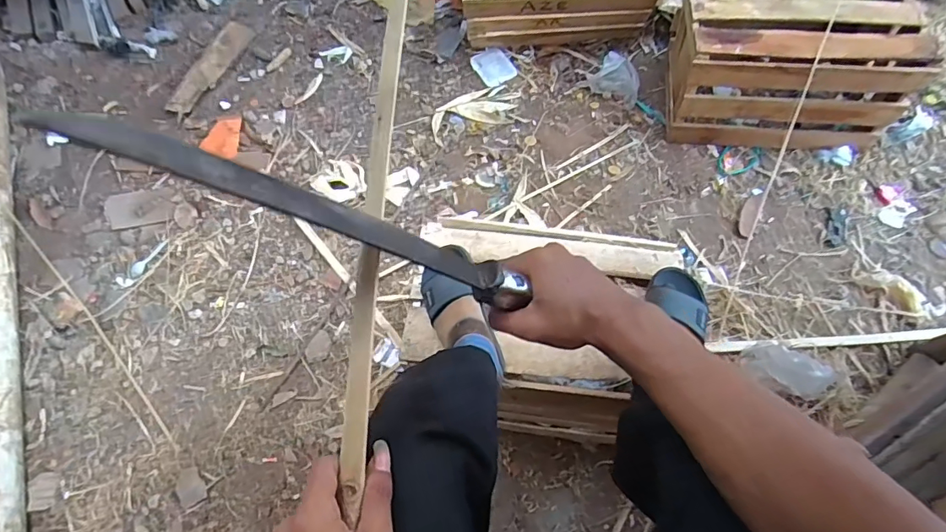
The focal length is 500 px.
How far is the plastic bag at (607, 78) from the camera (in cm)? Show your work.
Edges: (589, 74), (634, 104)
True span ≈ 18.4 cm
Apparent span = sqrt((634 - 589)^2 + (104 - 74)^2) = 54 px
Distance from the camera = focal length * true span / apparent span = 500 * 18.4 / 54 = 170.4 cm
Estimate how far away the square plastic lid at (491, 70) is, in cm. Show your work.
Edges: (482, 51), (504, 83)
True span ≈ 14.1 cm
Apparent span = sqrt((504 - 482)^2 + (83 - 51)^2) = 39 px
Distance from the camera = focal length * true span / apparent span = 500 * 14.1 / 39 = 180.8 cm
